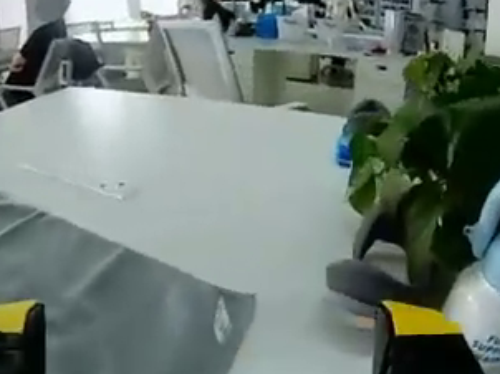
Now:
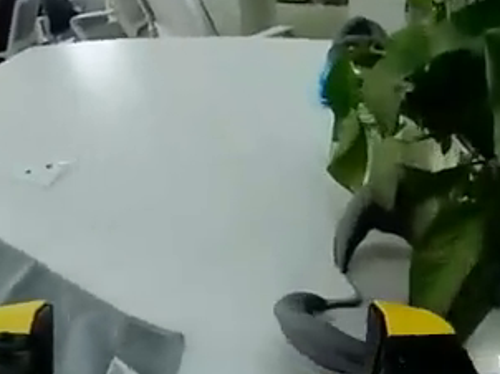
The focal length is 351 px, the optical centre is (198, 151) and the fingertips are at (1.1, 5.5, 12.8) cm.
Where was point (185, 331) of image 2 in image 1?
[255, 293]
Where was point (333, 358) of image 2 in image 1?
[374, 292]
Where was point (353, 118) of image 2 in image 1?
[367, 168]
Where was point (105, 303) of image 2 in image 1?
[190, 275]
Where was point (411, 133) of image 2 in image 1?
[403, 170]
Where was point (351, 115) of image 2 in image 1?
[366, 165]
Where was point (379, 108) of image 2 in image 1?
[387, 155]
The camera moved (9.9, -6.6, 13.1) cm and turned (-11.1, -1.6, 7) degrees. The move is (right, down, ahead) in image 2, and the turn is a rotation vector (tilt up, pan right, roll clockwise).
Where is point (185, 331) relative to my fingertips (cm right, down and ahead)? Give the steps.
Same point in image 1: (255, 293)
Lens distortion: noticeable, but triangulation still works here
With the camera's turn undone = (255, 293) rotated by (11.1, 1.6, -7) degrees = (274, 211)
Disparity in y = 211 - 331 = -120 px
Pixels from centre = 211 - 151 = 60 px
Depth = (focal length * move down - pixels from centre * move ahead) / disparity = (351 * (-6.6) - 60 * 13.1) / (-120) = (-2316.6 - 786) / (-120) = -3102.6 / (-120) = 25.9 cm
Right of the camera ~ -1.0 cm
Down from the camera ~ 14.8 cm
Offset = (right, down, depth) - fingertips = (-1.0, 14.8, 25.9) - (1.1, 5.5, 12.8) = (-2.1, 9.3, 13.1) cm
Between the fingers? no
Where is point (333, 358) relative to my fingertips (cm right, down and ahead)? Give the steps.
Same point in image 1: (374, 292)
Lens distortion: too large to triangulate
Estimated depth ~ 16.0 cm
Right of the camera ~ 7.5 cm
Down from the camera ~ 11.6 cm
Offset = (right, down, depth) - fingertips = (7.5, 11.6, 16.0) - (1.1, 5.5, 12.8) = (6.4, 6.1, 3.2) cm
Between the fingers? no
